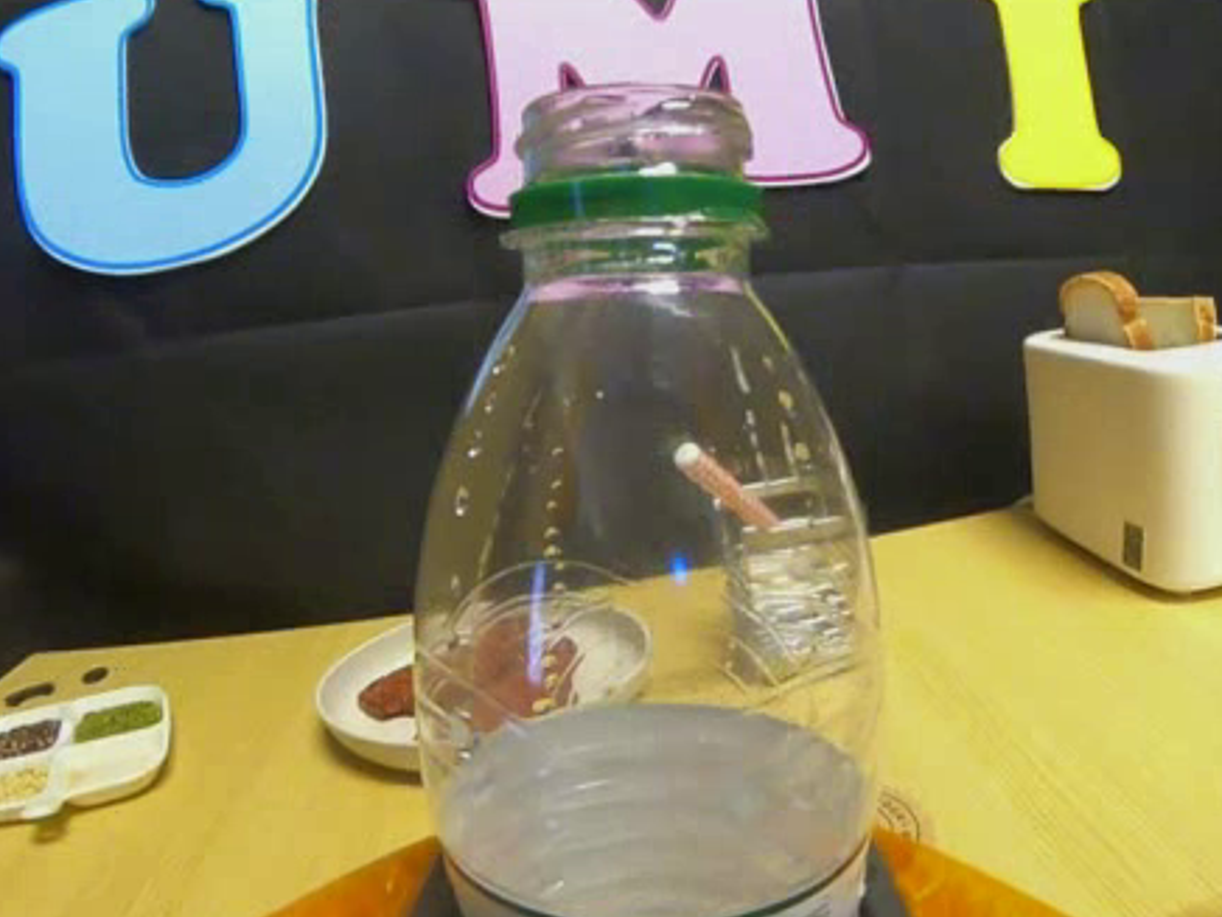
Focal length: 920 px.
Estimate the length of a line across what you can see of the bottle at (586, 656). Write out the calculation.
Real size ~ 5.6 cm
Endpoints: (419, 656), (881, 656)
Apparent size = 881 - 419 = 462 px
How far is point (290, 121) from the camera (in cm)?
62.8
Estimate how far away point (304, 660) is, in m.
0.573
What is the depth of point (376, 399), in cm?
68.3
